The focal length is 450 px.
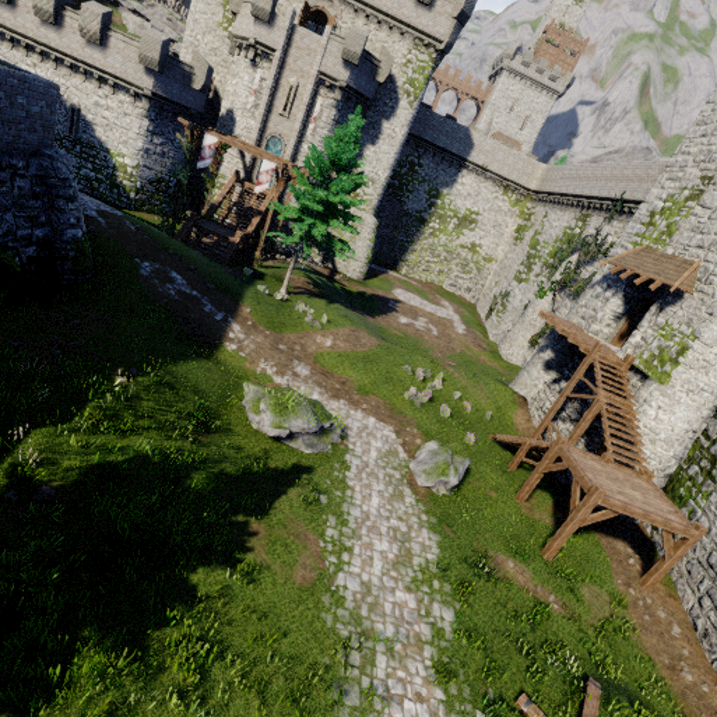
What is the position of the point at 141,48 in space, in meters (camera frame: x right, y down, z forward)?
(-14.32, -20.36, 29.81)

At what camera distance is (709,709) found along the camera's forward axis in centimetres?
1236

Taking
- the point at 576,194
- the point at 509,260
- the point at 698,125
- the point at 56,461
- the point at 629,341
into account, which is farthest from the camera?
the point at 509,260

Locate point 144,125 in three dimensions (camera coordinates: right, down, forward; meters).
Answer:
(-15.55, -16.84, 32.60)

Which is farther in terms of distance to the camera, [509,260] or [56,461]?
[509,260]

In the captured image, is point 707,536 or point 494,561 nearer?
point 494,561

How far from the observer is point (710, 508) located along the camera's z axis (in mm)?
17049

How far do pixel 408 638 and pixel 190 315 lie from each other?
608 inches

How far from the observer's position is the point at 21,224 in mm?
13851

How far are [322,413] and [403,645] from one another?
8486 millimetres

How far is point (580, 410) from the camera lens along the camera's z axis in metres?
22.7

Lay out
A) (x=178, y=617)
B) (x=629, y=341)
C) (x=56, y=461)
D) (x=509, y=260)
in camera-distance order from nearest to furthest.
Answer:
1. (x=178, y=617)
2. (x=56, y=461)
3. (x=629, y=341)
4. (x=509, y=260)

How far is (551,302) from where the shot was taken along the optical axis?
36.1 metres

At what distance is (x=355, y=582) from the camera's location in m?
11.7

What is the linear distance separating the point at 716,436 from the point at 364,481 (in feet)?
48.6

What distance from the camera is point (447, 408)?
75.2 feet

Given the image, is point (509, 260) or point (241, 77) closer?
point (241, 77)

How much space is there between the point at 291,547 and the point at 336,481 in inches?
141

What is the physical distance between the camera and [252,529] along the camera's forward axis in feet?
38.5

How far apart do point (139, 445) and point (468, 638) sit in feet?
33.1

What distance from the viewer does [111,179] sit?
33839 millimetres

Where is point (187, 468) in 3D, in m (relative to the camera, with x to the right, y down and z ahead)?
(-4.71, 3.06, 12.06)

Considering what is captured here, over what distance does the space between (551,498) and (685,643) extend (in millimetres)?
6233
